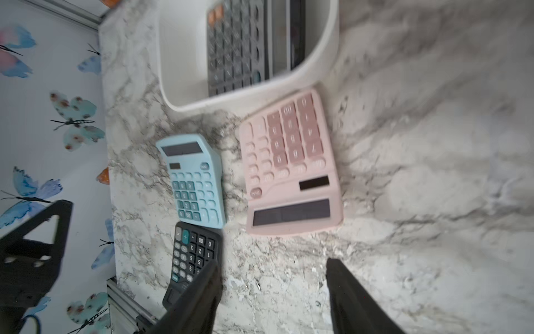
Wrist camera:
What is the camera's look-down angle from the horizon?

approx. 58°

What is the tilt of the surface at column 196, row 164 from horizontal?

approx. 12°

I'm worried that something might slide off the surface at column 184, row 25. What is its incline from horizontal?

approx. 85°

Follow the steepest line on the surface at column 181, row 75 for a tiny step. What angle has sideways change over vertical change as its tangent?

approx. 13°

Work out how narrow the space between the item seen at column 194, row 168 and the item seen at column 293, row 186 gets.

approx. 48 millimeters

